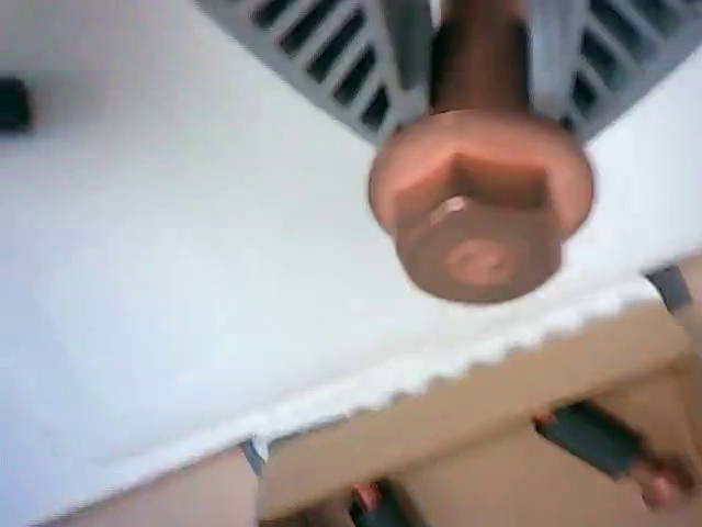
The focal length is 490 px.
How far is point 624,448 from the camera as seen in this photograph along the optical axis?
31.1 cm

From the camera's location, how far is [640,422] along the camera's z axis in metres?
0.32

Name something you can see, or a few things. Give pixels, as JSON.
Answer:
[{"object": "copper bolt", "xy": [480, 203]}]
